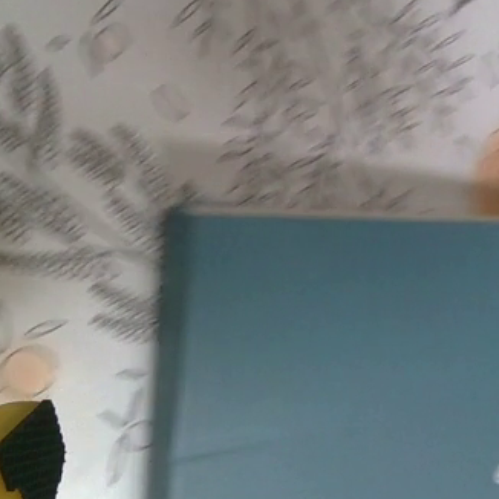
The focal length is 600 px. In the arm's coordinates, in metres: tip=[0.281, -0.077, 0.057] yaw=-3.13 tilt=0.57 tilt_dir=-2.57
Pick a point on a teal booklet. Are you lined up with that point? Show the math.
Teal booklet: at (346, 360)
Where the gripper would land: (212, 358)
Offset right in the image: about 0.033 m
Offset up in the image: about -0.007 m
Image right, in the arm's axes = (cos(yaw), sin(yaw)) = (cos(-3.13), sin(-3.13)) = (-1.000, -0.012)
Image up, in the arm's axes = (-sin(yaw), cos(yaw)) = (0.012, -1.000)
Move = offset right * image right + offset up * image up = 0.033 * (-1.000, -0.012) + (-0.007) * (0.012, -1.000) = (-0.033, 0.007) m
New position = tip + move = (0.281, -0.077) + (-0.033, 0.007) = (0.248, -0.070) m
Distance to move = sqrt((-0.033)^2 + 0.007^2) = 0.034 m
Lined up (within 0.02 m)? 0.034 >= 0.02, so no
